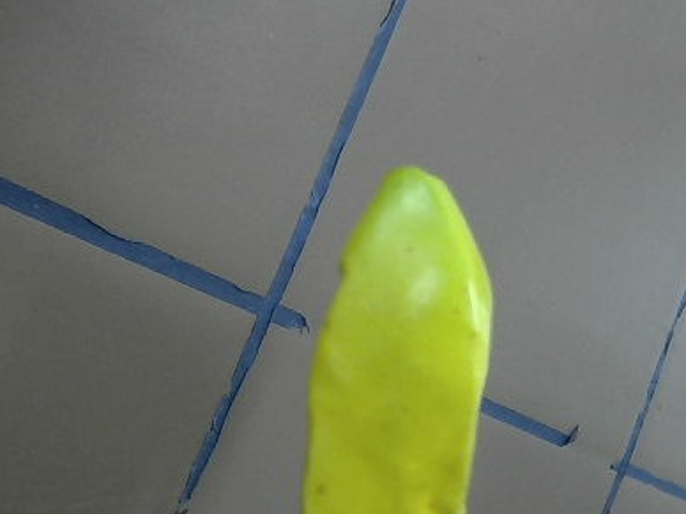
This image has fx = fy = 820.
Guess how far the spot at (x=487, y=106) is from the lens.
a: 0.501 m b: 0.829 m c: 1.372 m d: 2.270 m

a: 0.501 m

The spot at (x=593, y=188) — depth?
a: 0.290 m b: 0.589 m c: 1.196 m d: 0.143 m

b: 0.589 m

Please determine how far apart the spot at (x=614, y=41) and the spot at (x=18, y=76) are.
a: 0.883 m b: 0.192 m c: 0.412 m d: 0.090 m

c: 0.412 m

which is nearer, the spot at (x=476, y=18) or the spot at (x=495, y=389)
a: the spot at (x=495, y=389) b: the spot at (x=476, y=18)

b: the spot at (x=476, y=18)

